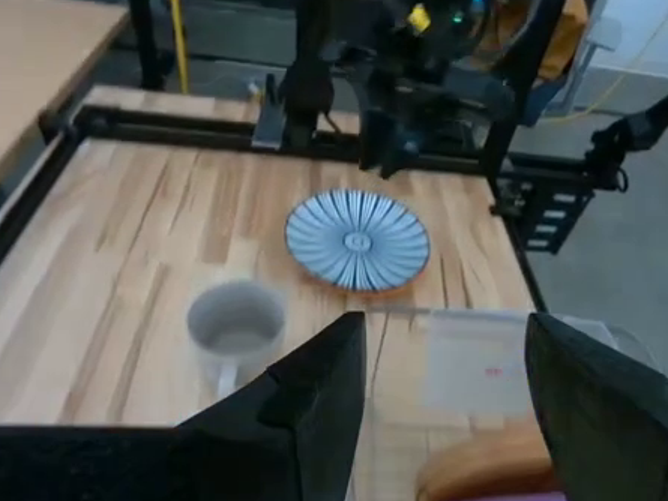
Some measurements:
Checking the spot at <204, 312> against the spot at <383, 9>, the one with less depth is the spot at <383, 9>.
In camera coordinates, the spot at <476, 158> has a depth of 95.3 centimeters.
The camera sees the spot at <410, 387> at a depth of 58.7 centimeters.
